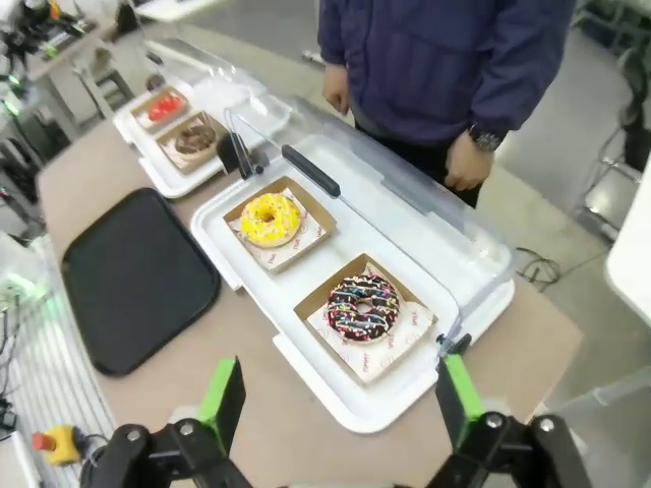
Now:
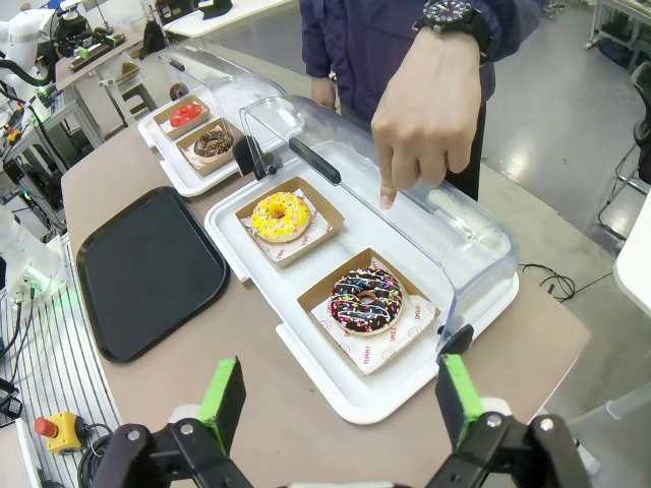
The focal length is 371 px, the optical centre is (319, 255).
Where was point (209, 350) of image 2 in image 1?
[204, 360]
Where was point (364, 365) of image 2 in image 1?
[364, 374]
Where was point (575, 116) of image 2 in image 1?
[557, 97]
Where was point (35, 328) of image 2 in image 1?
[22, 337]
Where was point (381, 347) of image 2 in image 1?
[380, 354]
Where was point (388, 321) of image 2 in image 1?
[386, 330]
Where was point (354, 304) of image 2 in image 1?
[352, 313]
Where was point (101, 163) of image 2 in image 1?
[78, 161]
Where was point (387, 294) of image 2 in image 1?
[384, 302]
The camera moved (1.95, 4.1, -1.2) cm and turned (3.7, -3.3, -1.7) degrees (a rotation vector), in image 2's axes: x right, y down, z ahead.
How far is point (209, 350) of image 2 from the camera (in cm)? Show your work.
Match in image 1: (204, 360)
Lens distortion: too large to triangulate
Depth by eye ~ 50.5 cm
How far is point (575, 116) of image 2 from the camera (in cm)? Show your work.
Match in image 1: (557, 97)
Lens distortion: too large to triangulate
Depth by eye ~ 164.2 cm
